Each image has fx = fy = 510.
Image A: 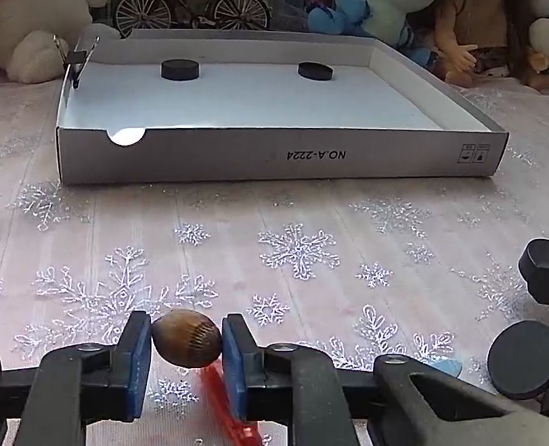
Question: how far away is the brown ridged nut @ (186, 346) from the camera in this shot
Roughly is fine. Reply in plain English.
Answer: Its depth is about 5 inches.

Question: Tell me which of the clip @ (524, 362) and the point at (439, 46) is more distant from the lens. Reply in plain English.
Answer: The farther one is the point at (439, 46).

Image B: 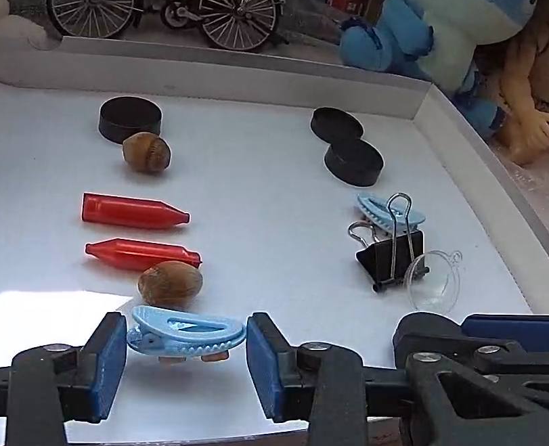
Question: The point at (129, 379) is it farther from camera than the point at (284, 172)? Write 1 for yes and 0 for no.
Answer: 0

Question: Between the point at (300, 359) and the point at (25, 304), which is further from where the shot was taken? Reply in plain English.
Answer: That would be the point at (25, 304).

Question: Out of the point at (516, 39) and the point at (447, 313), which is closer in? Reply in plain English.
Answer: the point at (447, 313)

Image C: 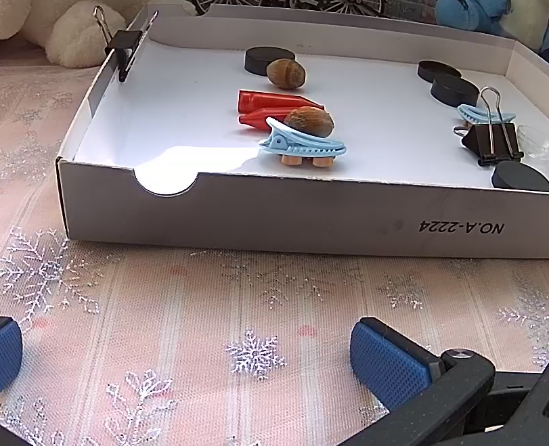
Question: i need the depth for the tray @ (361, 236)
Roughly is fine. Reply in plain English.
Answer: Its depth is about 7 inches.

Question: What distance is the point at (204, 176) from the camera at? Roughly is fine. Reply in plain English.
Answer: I'd estimate 6 inches.

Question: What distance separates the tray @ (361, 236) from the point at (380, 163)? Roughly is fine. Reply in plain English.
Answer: About 3 inches.

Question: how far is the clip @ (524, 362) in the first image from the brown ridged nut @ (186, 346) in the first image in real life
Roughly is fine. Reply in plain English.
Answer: ~6 inches

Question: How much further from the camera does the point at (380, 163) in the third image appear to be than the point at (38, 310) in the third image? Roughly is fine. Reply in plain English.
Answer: Just about 4 inches.

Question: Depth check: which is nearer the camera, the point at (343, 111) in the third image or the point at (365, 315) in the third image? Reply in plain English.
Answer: That's the point at (365, 315) in the third image.

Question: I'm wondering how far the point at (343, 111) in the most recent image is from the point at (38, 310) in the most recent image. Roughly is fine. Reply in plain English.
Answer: Roughly 8 inches in a straight line.

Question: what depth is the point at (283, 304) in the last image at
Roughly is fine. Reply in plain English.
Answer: I'd say 7 inches.

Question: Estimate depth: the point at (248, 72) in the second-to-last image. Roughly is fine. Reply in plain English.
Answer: Around 12 inches.

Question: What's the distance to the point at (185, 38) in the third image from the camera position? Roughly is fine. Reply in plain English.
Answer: Depth: 14 inches.

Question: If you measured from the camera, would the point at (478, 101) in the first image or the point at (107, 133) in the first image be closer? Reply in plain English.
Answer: The point at (107, 133) in the first image sits closer.

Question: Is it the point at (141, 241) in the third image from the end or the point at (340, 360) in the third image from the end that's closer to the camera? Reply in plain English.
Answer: Closer: the point at (340, 360) in the third image from the end

